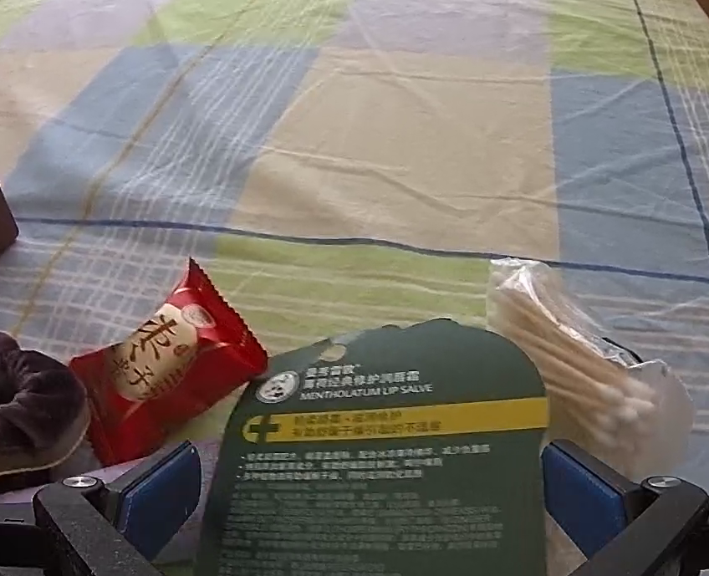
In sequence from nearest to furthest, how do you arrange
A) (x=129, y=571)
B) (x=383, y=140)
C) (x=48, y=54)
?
(x=129, y=571)
(x=383, y=140)
(x=48, y=54)

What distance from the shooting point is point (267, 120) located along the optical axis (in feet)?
1.089

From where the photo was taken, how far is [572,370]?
17.3 centimetres

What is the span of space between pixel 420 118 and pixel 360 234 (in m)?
0.096

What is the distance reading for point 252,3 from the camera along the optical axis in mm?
440

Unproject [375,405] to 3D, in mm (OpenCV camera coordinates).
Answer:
(6, 34, 178)

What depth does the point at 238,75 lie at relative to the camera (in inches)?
14.48

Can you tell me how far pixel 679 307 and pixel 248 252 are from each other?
186 millimetres

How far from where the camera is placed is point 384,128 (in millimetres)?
324

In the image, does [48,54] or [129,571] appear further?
[48,54]

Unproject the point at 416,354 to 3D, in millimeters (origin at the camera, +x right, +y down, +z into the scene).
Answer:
(19, 20, 189)

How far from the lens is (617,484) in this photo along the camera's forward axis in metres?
0.097

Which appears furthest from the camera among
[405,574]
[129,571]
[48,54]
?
[48,54]

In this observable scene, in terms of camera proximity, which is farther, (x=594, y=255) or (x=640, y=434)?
(x=594, y=255)

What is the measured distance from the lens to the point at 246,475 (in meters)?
0.165

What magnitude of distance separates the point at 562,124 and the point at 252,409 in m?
0.238

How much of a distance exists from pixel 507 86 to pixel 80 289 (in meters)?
0.260

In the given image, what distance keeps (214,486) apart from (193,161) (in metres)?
0.196

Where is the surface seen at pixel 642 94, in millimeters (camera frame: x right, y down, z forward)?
(179, -121, 348)

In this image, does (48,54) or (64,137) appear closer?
(64,137)

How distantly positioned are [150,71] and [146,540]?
1.137 feet

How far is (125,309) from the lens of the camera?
9.75 inches

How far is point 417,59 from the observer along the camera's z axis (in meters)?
0.373
